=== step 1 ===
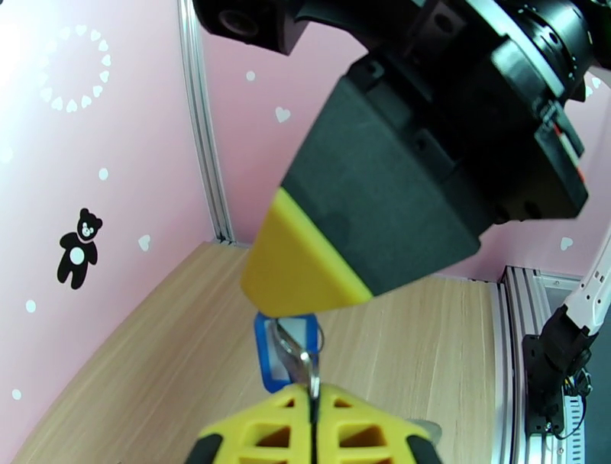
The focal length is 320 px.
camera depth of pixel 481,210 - 7.7 centimetres.
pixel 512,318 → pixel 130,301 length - 77.2 centimetres.
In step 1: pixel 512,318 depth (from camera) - 49.8 centimetres.
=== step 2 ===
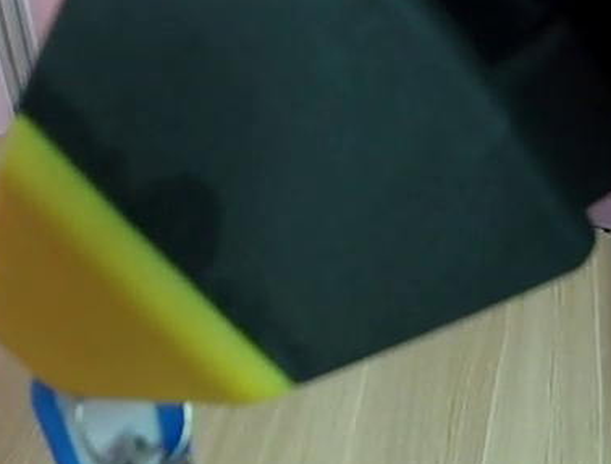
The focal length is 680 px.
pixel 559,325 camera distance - 50.5 centimetres.
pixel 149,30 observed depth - 4.6 centimetres.
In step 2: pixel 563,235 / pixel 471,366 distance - 44.5 centimetres.
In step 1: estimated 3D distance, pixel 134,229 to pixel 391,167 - 65.5 centimetres.
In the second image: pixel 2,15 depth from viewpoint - 70.1 centimetres.
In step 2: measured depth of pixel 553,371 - 47.2 centimetres.
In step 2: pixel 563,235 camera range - 5.5 centimetres.
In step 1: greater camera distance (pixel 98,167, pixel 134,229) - Pixel 134,229.
